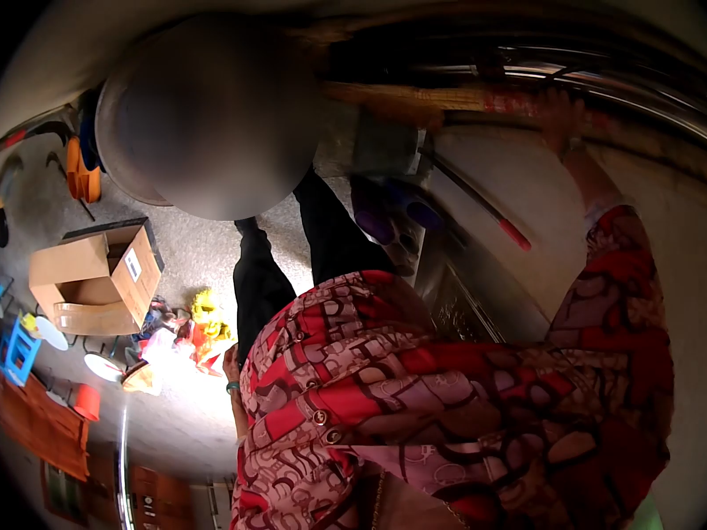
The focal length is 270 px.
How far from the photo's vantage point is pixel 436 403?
0.153 m

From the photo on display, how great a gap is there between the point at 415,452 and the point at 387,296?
28.4 centimetres

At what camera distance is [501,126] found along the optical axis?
0.598 meters

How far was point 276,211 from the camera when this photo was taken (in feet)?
3.456

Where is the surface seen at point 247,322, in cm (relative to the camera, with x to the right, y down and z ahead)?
(-21.2, 11.2, 50.3)

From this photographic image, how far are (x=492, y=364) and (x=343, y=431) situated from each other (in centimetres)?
11.1

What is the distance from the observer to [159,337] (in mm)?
1089

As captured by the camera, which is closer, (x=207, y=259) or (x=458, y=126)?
(x=458, y=126)

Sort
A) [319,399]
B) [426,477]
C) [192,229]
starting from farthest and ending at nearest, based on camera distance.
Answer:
[192,229]
[319,399]
[426,477]

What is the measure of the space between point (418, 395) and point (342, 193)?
1.001 metres

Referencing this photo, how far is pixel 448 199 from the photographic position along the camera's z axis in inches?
40.33

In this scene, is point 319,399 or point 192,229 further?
point 192,229

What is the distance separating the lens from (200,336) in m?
1.227

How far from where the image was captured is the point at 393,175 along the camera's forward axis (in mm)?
1050

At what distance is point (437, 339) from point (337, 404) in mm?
114

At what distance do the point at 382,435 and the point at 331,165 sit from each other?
98.0cm

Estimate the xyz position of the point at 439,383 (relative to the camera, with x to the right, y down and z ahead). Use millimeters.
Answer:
(53, 76, 154)

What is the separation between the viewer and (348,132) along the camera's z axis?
0.911 m

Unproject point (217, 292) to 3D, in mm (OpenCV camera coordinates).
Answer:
(-670, 135, 1214)

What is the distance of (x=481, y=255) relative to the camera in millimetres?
892

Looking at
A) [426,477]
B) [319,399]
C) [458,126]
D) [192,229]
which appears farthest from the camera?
[192,229]

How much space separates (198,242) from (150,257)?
234 mm

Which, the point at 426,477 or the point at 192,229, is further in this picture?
the point at 192,229
